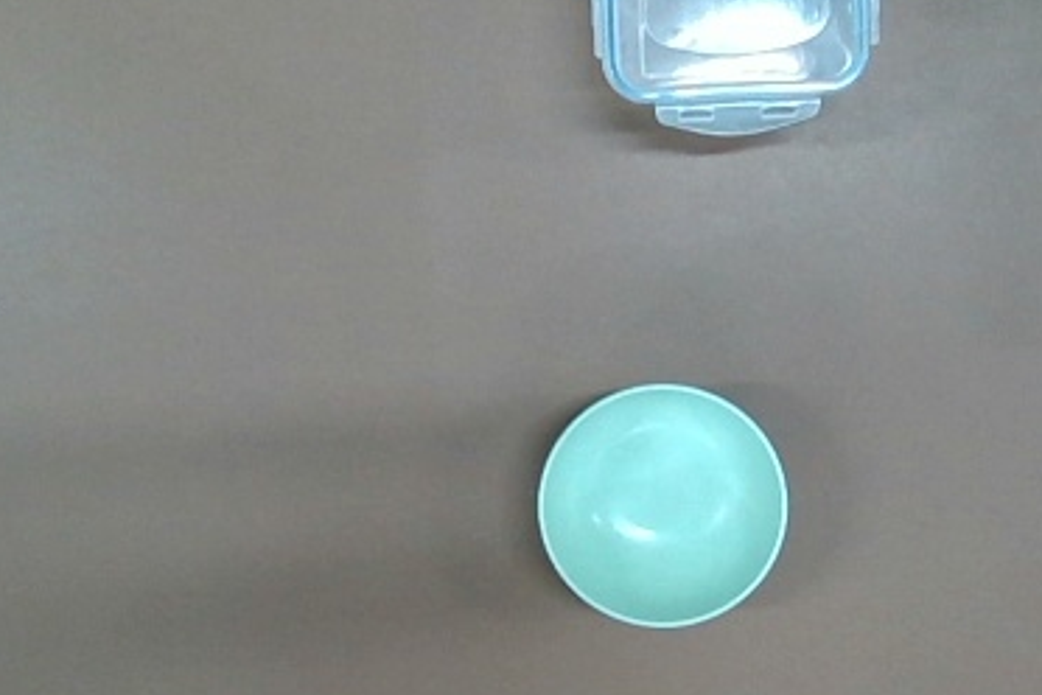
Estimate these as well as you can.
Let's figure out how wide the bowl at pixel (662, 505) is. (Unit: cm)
13.9 cm.

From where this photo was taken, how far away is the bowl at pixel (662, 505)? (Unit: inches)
24.8 in.

